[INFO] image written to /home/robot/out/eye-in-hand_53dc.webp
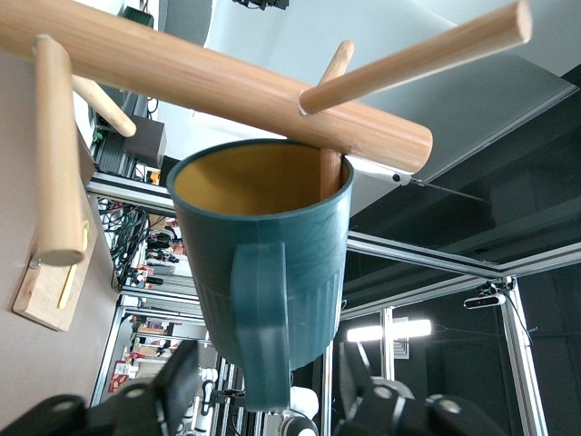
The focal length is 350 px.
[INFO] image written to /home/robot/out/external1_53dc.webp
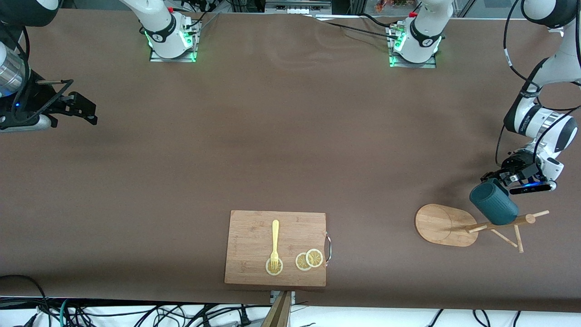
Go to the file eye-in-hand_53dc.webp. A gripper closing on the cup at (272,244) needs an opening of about three inches.
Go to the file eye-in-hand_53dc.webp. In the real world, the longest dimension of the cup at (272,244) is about four inches.
